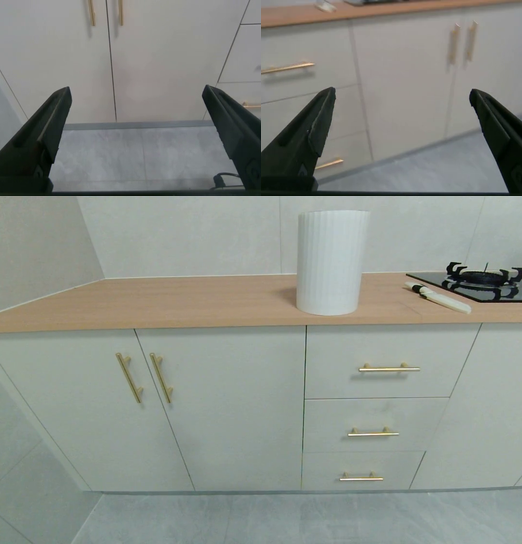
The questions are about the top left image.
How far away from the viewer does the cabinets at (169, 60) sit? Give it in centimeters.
About 63.6 centimeters
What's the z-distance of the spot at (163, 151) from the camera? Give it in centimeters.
About 86.6 centimeters
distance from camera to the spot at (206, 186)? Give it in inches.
About 29.4 inches
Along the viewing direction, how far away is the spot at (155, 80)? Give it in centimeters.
About 69.3 centimeters
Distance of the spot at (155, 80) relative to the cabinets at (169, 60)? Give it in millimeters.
About 99 millimeters
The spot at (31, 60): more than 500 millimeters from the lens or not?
Yes
